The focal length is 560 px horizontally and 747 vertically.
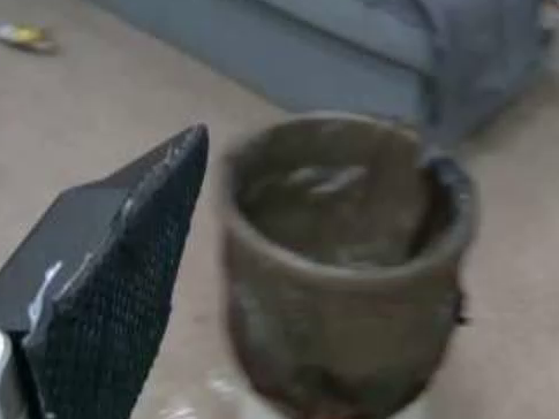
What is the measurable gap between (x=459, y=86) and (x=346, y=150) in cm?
46.5

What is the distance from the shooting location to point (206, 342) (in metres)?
0.742

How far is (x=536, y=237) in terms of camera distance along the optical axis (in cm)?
93.4

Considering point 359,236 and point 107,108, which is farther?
point 107,108

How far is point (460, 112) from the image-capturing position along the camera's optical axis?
3.610 ft

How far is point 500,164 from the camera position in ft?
3.670

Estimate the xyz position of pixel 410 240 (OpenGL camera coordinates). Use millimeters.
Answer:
(140, -25, -598)

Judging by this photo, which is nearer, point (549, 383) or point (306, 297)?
point (306, 297)

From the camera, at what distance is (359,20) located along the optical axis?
3.341 ft

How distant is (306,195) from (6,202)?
21.24 inches

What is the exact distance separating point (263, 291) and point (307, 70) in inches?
30.28

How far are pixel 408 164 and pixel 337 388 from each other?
8.72 inches

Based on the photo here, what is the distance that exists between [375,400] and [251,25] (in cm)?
90.1

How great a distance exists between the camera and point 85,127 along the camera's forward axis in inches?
45.15

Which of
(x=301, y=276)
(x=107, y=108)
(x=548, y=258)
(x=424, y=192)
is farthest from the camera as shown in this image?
(x=107, y=108)

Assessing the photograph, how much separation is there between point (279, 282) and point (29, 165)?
74.3 centimetres

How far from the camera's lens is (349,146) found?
24.54 inches

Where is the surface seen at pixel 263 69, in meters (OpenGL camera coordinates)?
(-0.033, 0.230, -1.256)

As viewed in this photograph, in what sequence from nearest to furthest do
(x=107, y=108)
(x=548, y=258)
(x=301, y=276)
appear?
(x=301, y=276) < (x=548, y=258) < (x=107, y=108)

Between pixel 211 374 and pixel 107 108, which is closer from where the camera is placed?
pixel 211 374

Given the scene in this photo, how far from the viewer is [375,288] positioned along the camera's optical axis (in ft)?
1.353

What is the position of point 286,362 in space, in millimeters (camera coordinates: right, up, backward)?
(7, -88, -451)

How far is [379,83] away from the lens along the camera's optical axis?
1.044 m
